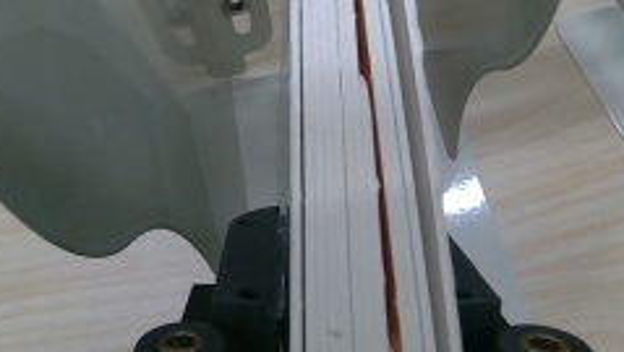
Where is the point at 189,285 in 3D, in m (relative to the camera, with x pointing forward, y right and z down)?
(0.199, -0.044, 0.039)

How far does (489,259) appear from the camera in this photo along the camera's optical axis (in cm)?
19.4

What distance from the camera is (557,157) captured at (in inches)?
8.35

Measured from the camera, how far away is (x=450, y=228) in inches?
7.88

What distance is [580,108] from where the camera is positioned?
0.729 feet

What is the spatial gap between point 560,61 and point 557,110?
25 millimetres

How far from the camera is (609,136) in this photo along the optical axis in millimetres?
215

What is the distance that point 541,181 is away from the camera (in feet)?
0.681

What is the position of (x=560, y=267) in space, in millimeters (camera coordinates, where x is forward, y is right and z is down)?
(190, 82, 31)

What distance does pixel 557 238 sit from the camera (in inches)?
7.71

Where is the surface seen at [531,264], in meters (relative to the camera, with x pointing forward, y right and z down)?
(0.192, 0.073, 0.030)

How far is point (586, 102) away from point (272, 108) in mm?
121

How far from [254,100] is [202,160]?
0.035m

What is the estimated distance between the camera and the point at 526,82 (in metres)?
0.231

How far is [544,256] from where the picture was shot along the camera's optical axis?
0.633ft
